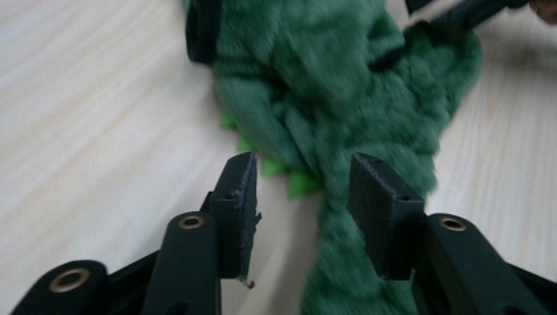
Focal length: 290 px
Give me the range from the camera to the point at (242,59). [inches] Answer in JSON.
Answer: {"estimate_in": 6.3}
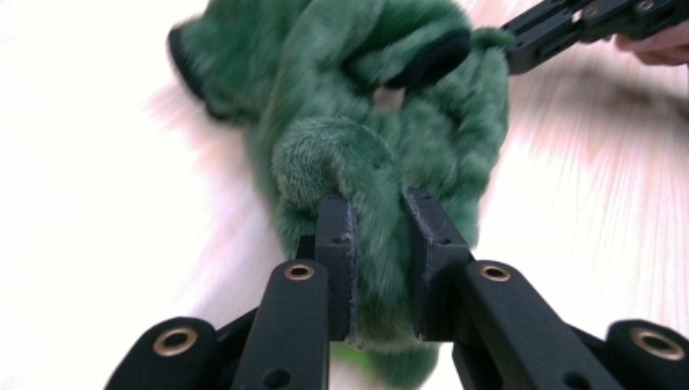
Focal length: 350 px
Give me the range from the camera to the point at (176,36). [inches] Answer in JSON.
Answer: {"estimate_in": 7.3}
